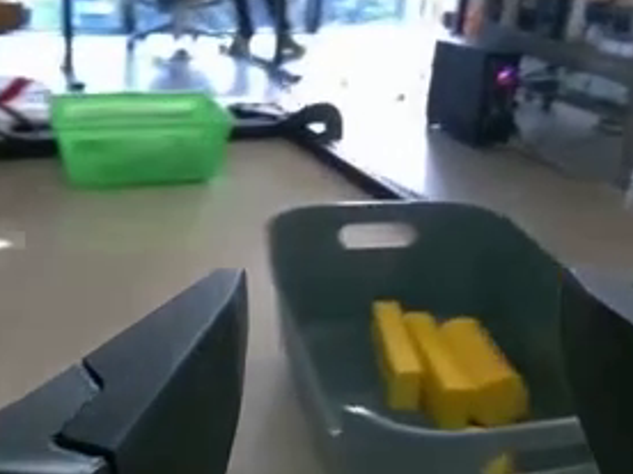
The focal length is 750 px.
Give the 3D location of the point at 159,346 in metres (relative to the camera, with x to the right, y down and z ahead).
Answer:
(-0.016, 0.011, 0.080)

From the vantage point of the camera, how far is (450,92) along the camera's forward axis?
3667 mm

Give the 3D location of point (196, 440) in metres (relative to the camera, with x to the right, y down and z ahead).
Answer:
(-0.013, 0.022, 0.082)

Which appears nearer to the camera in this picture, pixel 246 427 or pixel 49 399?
pixel 49 399

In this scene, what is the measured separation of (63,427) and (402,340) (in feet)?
1.20

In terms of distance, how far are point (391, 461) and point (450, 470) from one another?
2.2 centimetres

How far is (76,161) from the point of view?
69.8 cm

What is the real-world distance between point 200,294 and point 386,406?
33.9 cm

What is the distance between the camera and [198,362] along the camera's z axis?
0.266 ft

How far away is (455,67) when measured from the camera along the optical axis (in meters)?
3.59

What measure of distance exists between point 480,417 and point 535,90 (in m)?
3.59

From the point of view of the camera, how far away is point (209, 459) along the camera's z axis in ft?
0.29

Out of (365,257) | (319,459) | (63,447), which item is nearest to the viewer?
(63,447)

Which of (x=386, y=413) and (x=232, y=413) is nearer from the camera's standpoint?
(x=232, y=413)

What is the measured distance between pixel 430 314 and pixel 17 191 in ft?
1.50

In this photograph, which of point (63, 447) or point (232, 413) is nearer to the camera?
point (63, 447)

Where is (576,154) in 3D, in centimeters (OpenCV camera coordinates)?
(131.5, -41.7, 369.1)

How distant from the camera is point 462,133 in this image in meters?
3.69

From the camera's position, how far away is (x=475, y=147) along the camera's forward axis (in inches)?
144.89

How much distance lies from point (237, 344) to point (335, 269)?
336mm

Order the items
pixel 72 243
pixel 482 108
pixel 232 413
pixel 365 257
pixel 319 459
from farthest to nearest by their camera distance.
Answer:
pixel 482 108
pixel 72 243
pixel 365 257
pixel 319 459
pixel 232 413

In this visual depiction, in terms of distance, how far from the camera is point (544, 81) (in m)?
3.67

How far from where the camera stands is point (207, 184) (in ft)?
2.53
